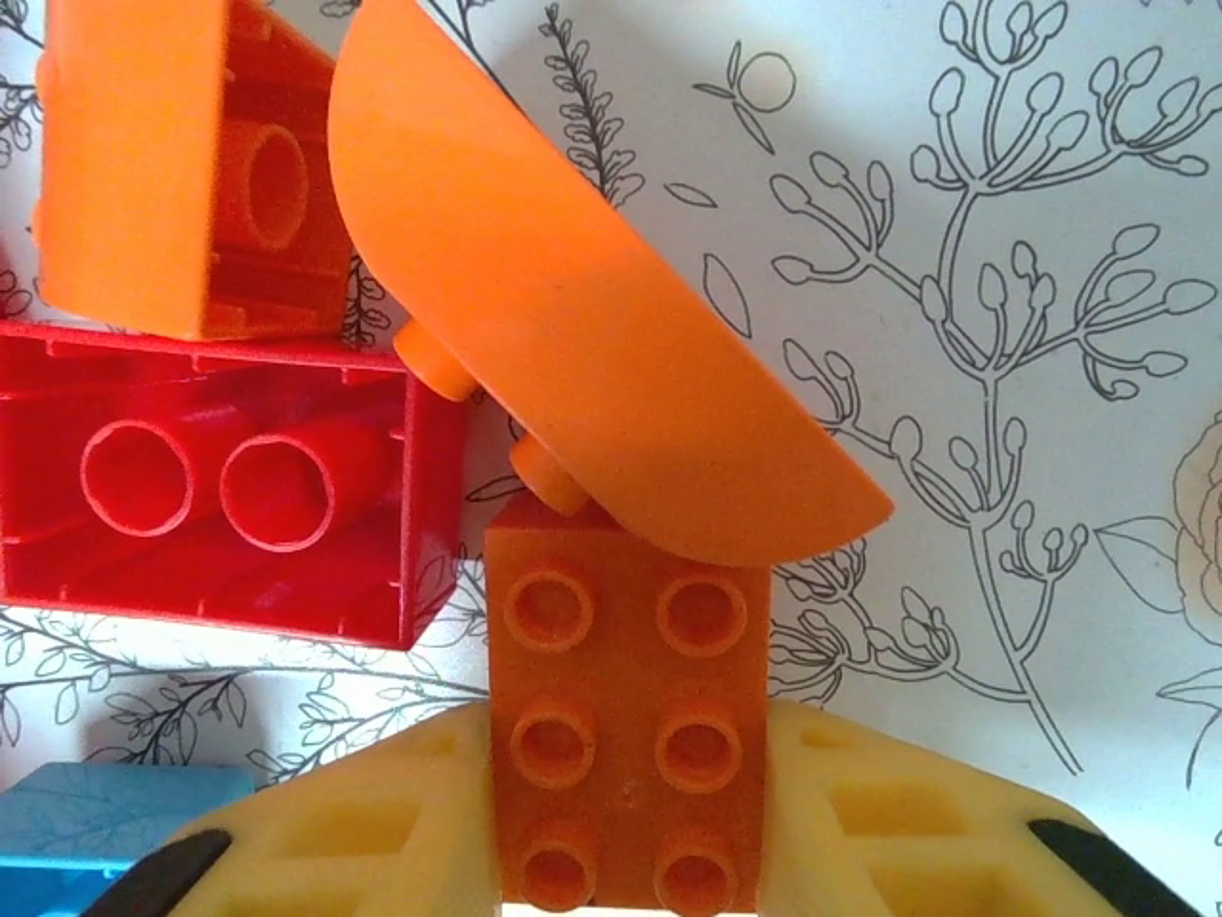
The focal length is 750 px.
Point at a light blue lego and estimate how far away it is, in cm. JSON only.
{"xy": [79, 822], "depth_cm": 9.4}
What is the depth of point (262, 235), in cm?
7.6
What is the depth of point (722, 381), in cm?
6.5
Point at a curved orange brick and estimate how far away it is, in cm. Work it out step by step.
Position in the image: (541, 304)
Endpoints: (332, 101), (776, 561)
Apparent size = √((776 − 332)² + (561 − 101)²) = 639 px
Physical size ≈ 5.6 cm
Distance from the camera = focal length × physical size ÷ apparent size = 750 × 5.6 ÷ 639 = 6.6 cm
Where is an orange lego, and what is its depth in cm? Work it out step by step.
Position in the image: (631, 648)
Endpoints: (491, 702), (766, 708)
Apparent size = √((766 − 491)² + (708 − 702)²) = 275 px
Physical size ≈ 3.0 cm
Distance from the camera = focal length × physical size ÷ apparent size = 750 × 3.0 ÷ 275 = 8.2 cm
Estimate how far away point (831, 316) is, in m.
0.094
